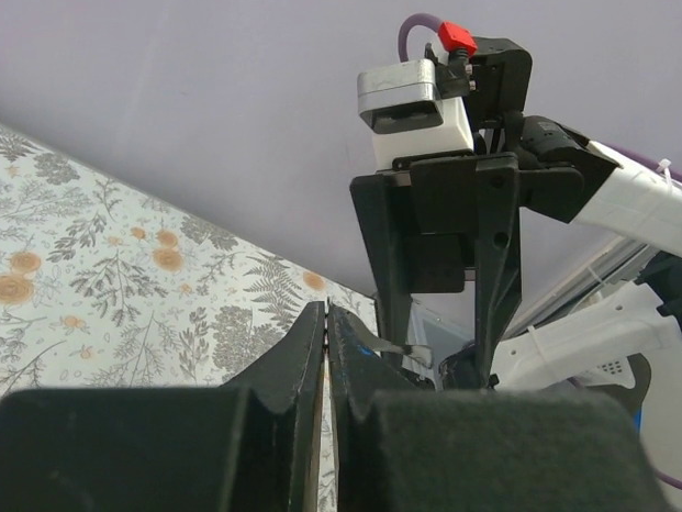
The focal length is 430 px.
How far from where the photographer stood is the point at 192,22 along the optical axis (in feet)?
1.799

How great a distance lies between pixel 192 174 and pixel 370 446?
0.685 m

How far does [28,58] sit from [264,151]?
0.335 metres

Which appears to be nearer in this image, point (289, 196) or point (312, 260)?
point (289, 196)

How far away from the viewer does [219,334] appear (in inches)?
20.69

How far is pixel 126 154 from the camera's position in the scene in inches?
25.30

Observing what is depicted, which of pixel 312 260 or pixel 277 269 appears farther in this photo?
pixel 312 260

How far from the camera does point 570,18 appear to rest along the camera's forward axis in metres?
0.556

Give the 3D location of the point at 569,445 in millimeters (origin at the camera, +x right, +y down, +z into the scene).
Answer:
(17, 14, 31)

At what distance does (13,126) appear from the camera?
2.002ft

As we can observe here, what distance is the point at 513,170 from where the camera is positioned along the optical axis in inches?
9.13

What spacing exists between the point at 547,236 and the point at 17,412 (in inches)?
32.20

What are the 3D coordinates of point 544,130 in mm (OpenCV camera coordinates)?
(149, -92, 319)

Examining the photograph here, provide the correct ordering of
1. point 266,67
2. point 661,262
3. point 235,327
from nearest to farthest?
point 661,262 → point 235,327 → point 266,67

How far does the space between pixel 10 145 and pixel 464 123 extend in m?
0.595

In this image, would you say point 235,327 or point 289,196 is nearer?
point 235,327

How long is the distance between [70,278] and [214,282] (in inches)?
6.86

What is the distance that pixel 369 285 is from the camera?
2.599 ft

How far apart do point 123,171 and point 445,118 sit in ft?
1.854

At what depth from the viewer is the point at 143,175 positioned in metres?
0.659

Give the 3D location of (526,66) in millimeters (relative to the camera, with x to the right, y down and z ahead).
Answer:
(127, -130, 297)

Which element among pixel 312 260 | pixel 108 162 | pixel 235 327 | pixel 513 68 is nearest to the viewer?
pixel 513 68

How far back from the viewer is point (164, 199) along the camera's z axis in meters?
0.678
